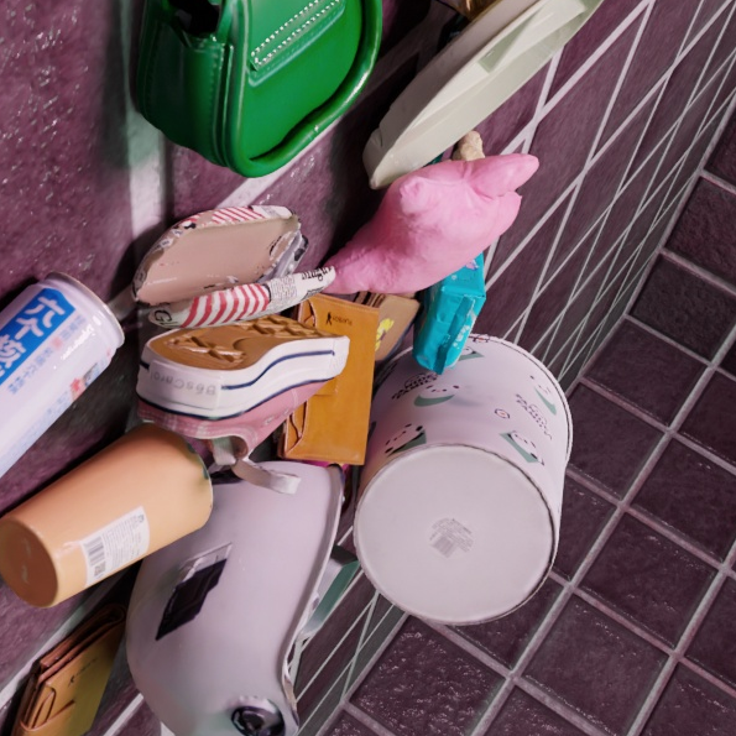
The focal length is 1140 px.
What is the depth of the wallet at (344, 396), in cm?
89.5
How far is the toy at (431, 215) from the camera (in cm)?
88.8
